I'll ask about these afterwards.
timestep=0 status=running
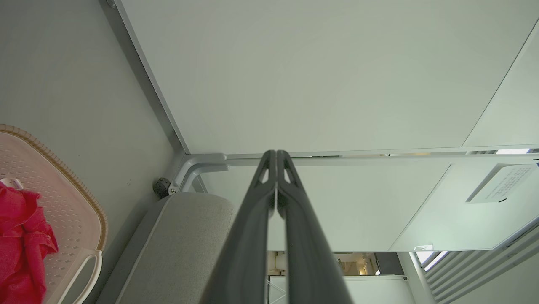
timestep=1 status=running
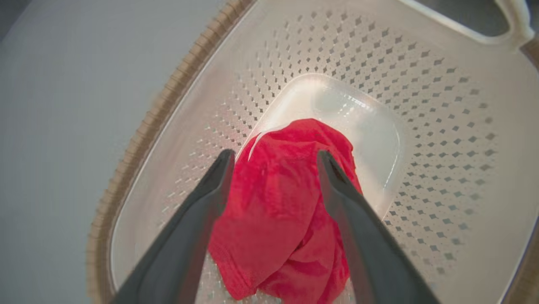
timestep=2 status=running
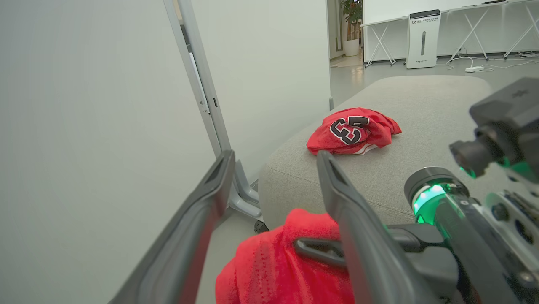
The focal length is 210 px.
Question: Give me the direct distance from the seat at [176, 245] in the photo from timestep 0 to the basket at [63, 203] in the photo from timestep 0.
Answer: approx. 28.0 centimeters

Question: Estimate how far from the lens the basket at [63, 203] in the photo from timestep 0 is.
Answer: approx. 36.8 centimeters

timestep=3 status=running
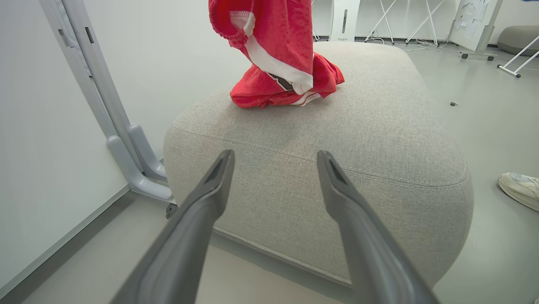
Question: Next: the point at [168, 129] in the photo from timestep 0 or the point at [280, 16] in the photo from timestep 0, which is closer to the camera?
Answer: the point at [280, 16] in the photo from timestep 0

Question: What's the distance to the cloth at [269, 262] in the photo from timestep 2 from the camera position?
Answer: approx. 12.7 centimeters

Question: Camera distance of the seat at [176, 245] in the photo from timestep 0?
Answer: approx. 55.2 centimeters

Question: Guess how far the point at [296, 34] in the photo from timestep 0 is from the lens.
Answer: approx. 57.2 centimeters

